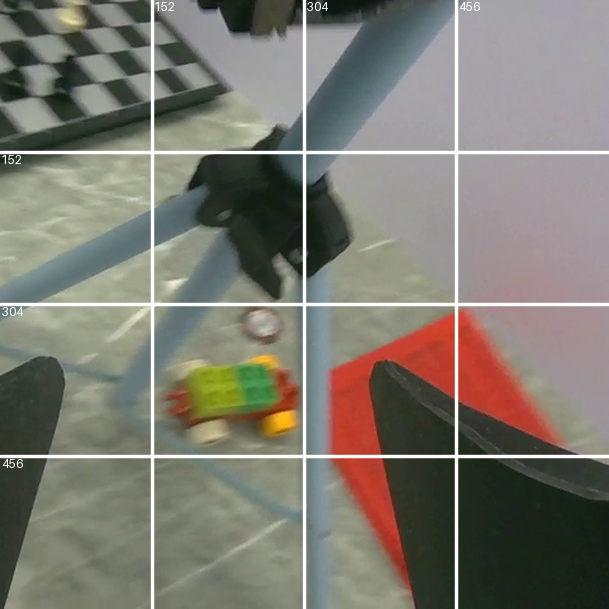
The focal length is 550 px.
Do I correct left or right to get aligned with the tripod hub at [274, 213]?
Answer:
Right
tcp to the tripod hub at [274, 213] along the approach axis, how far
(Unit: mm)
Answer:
Roughly 69 mm
